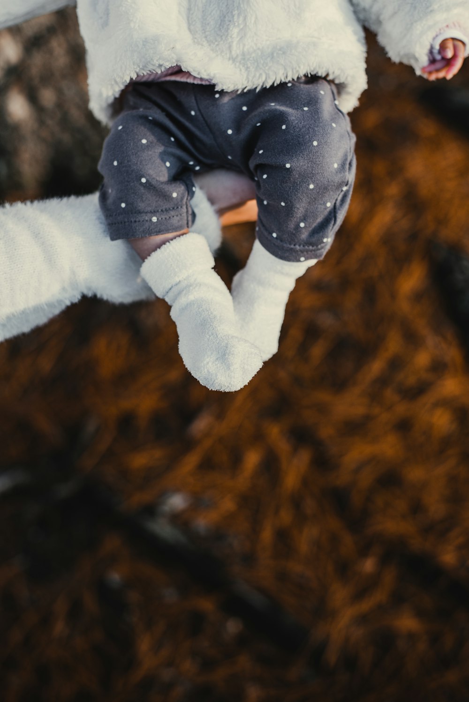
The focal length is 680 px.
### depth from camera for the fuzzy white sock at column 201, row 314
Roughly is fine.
About 0.47 meters

